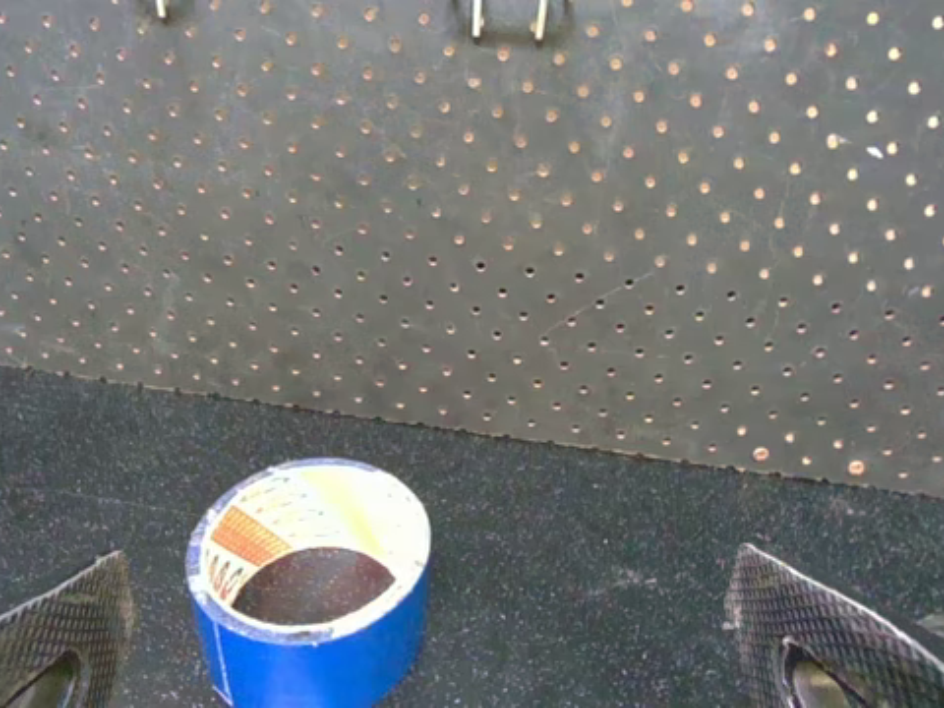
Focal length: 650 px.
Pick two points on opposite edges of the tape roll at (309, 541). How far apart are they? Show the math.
Actual size ≈ 8.1 cm
Edges: (189, 584), (425, 580)
Size in the image = sqrt((425 - 189)^2 + (584 - 580)^2) = 236 px
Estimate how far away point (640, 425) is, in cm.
36.5
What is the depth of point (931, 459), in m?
0.344
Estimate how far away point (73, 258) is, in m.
0.382
